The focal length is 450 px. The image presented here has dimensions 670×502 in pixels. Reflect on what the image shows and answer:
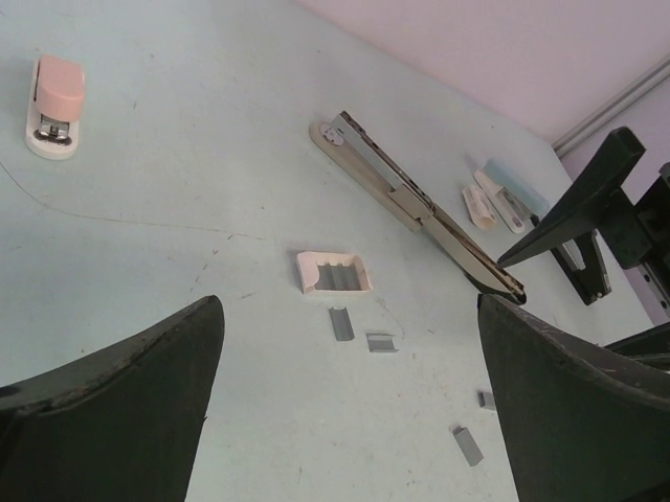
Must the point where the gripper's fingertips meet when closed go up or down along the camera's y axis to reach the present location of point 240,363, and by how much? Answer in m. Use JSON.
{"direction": "down", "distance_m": 0.052}

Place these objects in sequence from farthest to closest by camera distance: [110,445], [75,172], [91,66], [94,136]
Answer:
[91,66] → [94,136] → [75,172] → [110,445]

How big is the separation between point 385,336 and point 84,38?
33.3cm

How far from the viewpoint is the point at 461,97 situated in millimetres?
761

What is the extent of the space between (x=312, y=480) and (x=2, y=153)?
0.875 ft

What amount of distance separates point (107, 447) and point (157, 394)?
0.020 m

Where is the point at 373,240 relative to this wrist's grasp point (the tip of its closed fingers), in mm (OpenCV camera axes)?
(31, -29, 273)

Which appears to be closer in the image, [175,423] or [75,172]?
[175,423]

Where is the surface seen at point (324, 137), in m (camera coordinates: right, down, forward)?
(-0.010, -0.114, 0.452)

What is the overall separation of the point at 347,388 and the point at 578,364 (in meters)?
0.248

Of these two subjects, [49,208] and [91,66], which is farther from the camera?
[91,66]

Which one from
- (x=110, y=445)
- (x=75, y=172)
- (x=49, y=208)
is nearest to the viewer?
(x=110, y=445)

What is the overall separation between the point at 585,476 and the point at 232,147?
1.162ft

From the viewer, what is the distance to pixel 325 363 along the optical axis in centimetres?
31.9

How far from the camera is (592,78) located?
2.629 ft

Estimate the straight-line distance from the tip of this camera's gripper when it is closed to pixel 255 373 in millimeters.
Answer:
159

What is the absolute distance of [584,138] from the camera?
35.74 inches

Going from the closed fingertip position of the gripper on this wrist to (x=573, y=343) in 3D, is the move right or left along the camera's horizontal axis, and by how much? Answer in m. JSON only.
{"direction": "right", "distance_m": 0.048}

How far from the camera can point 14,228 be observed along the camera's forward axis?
253 millimetres

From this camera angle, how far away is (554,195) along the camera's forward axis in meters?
0.776

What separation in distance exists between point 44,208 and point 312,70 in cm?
34.8

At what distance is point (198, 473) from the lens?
0.780 feet

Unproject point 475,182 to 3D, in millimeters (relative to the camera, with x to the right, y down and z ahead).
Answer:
(197, -95, 617)

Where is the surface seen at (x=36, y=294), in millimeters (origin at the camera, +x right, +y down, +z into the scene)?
(-156, 23, 241)

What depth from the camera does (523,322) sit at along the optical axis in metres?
0.112

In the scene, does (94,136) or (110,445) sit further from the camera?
(94,136)

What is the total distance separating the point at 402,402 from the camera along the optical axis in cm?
33.9
